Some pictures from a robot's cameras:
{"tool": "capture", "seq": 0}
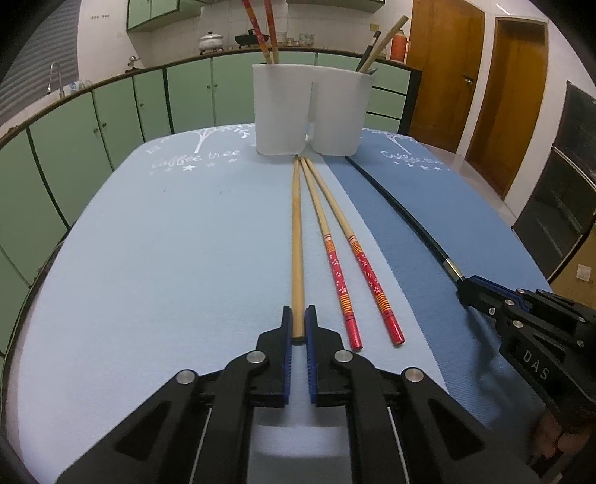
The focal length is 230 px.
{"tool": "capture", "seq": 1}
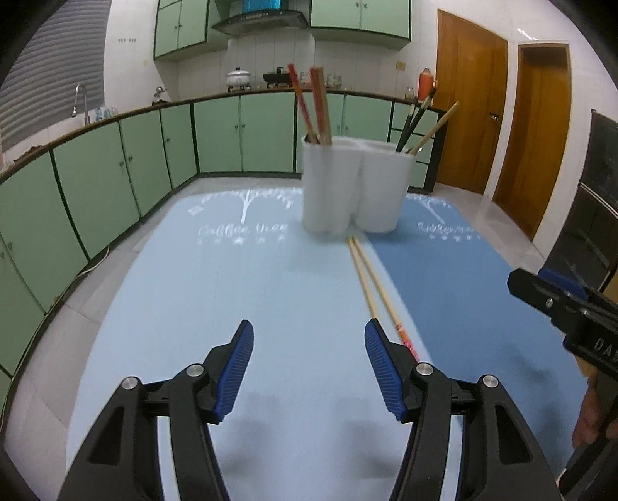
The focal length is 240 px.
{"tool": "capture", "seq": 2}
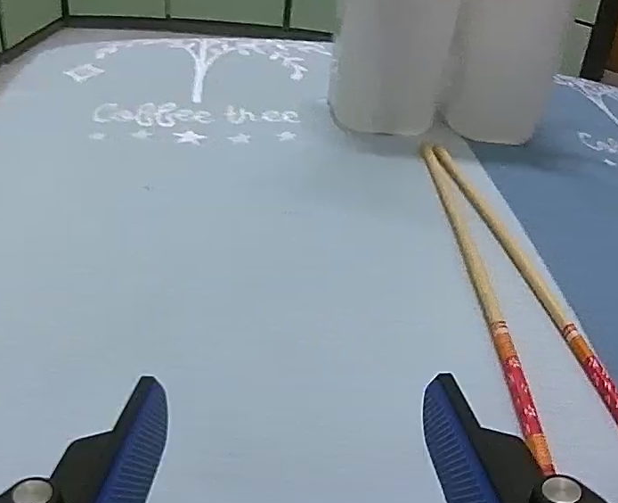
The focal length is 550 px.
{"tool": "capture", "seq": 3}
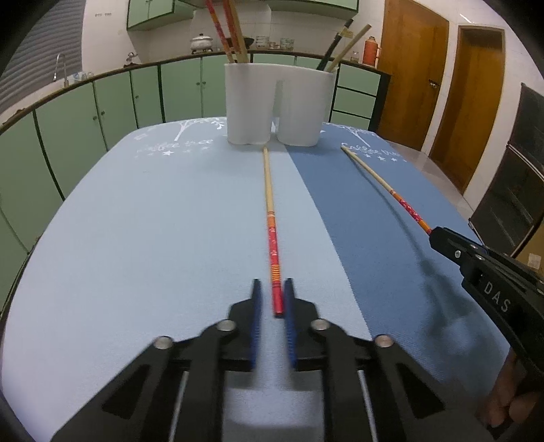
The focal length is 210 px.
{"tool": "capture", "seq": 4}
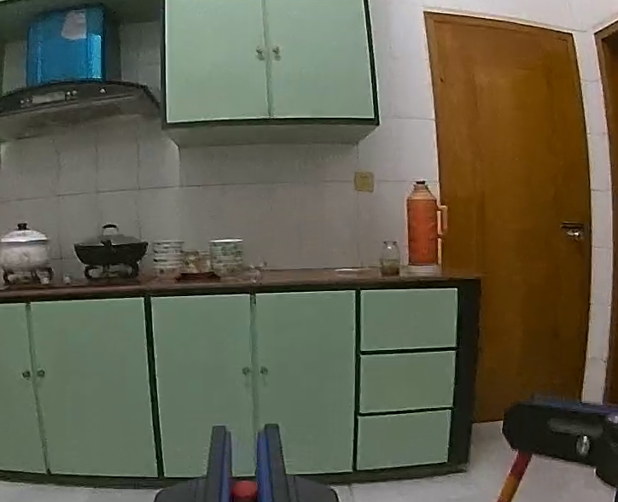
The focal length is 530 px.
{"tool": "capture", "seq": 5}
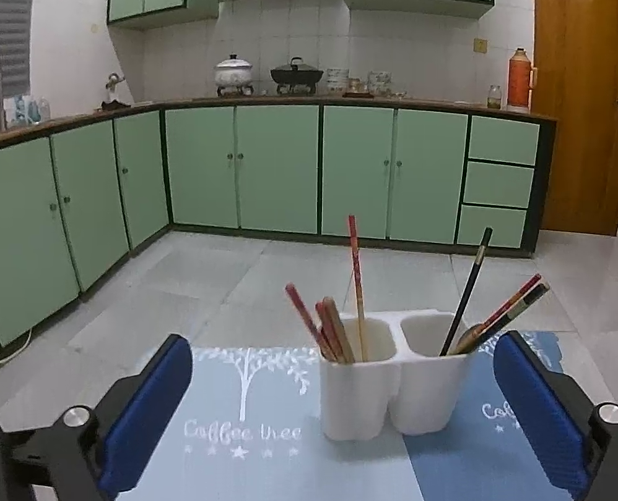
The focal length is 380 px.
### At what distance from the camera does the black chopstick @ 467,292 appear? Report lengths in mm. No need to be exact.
371

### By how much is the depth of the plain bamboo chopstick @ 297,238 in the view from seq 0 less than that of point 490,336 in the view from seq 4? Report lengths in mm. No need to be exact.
2299

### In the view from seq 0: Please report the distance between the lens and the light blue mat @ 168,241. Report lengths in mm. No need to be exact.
166

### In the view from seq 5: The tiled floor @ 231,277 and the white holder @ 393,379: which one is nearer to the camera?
white holder

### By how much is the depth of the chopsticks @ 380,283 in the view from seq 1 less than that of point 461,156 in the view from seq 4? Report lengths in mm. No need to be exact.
2162

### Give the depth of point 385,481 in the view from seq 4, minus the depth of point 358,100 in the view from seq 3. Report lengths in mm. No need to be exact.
421

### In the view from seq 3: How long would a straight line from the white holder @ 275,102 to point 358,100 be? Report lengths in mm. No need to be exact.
1713

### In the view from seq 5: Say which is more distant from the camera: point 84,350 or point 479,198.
point 479,198

